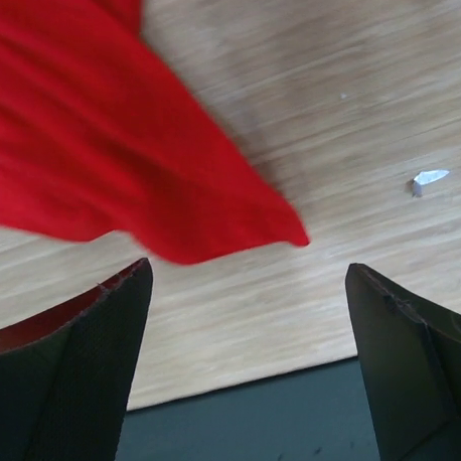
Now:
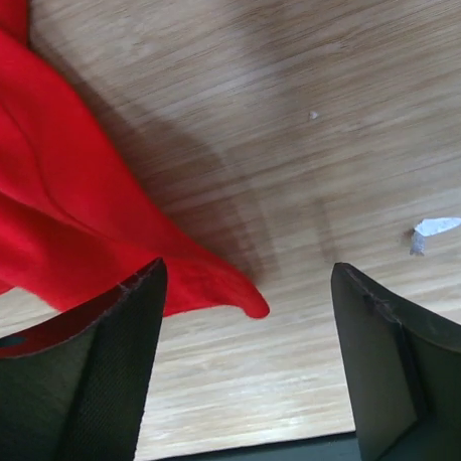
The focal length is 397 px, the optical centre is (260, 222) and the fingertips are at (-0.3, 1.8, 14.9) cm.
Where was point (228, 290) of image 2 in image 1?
[279, 230]
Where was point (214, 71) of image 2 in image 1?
[274, 65]
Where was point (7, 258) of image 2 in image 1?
[121, 198]
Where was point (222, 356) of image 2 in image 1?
[267, 290]
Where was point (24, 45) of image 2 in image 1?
[142, 43]
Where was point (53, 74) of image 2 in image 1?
[158, 63]
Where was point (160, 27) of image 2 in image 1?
[237, 33]
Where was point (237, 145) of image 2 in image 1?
[288, 117]
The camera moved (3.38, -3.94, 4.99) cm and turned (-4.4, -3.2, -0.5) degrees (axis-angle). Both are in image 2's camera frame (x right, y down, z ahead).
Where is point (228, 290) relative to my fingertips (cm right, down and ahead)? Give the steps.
Same point in image 1: (279, 230)
Lens distortion: small
Without the rotation = (279, 230) rotated by (4.4, 3.2, 0.5) degrees = (301, 200)
Shift in y = 200 - 290 = -90 px
Pixels from centre = 200 - 222 = -22 px
Depth = (focal length * move down - pixels from centre * move ahead) / shift = (397 * (-3.94) - (-22) * 4.99) / (-90) = (-1564.18 - (-109.78)) / (-90) = -1454.4 / (-90) = 16.2 cm
Right of the camera = (x - centre x) * depth / focal length = (228 - 260) * 16.2 / 397 = -1.3 cm
Down from the camera = (y - centre y) * depth / focal length = (290 - 222) * 16.2 / 397 = 2.8 cm
From the fingertips = (right, down, depth) - fingertips = (-1.3, 2.8, 16.2) - (-0.3, 1.8, 14.9) = (-1.0, 1.0, 1.3) cm
Would the fingertips close on that exact spot? maybe
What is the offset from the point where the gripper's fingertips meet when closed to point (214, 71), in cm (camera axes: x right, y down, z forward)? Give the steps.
Same point in image 1: (274, 65)
Lens distortion: small
Without the rotation = (274, 65) rotated by (4.4, 3.2, 0.5) degrees = (299, 28)
Shift in x = 299 - 214 = 85 px
Pixels from centre = 299 - 260 = 39 px
Depth = (focal length * move right - pixels from centre * move ahead) / shift = (397 * 3.38 - 39 * 4.99) / 85 = (1341.86 - 194.61) / 85 = 1147.25 / 85 = 13.5 cm
Right of the camera = (x - centre x) * depth / focal length = (214 - 260) * 13.5 / 397 = -1.6 cm
Down from the camera = (y - centre y) * depth / focal length = (71 - 222) * 13.5 / 397 = -5.1 cm
From the fingertips = (right, down, depth) - fingertips = (-1.6, -5.1, 13.5) - (-0.3, 1.8, 14.9) = (-1.3, -6.9, -1.4) cm
Would the fingertips close on that exact spot? no
